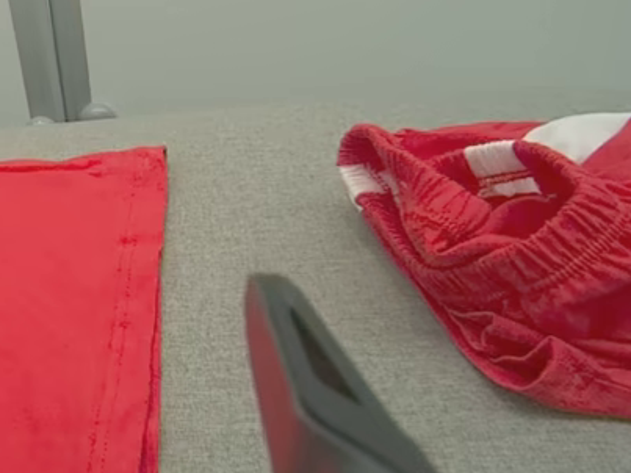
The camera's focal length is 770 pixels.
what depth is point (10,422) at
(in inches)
Roughly 9 inches.

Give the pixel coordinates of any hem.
(141,429)

